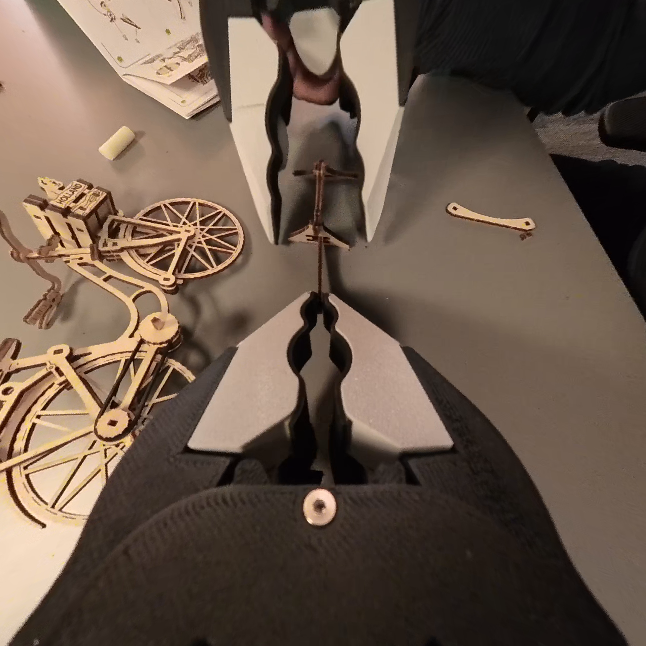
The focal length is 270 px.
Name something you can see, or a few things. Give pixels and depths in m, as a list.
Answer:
- desk [454, 314]: 0.163 m

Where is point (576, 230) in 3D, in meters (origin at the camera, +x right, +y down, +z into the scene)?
(0.171, -0.062, 0.182)

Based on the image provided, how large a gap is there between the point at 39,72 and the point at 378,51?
31.6 centimetres

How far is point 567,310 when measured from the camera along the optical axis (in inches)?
6.41

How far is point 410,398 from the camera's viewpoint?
77mm

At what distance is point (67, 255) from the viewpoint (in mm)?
145

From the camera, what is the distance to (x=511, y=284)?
0.17 meters

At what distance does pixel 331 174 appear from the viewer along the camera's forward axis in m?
0.18

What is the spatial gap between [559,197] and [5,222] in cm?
32.5

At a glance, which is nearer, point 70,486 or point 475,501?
point 475,501

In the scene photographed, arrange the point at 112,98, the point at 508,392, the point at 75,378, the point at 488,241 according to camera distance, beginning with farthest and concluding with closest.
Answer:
the point at 112,98 → the point at 488,241 → the point at 508,392 → the point at 75,378

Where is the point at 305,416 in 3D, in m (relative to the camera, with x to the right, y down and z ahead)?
(-0.009, 0.048, 0.138)

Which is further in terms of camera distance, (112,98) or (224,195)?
(112,98)

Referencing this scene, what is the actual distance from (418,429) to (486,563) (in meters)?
0.03

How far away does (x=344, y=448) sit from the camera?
0.253ft

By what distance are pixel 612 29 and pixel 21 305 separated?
0.44 m

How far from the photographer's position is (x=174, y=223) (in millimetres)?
171

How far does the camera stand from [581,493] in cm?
13.1
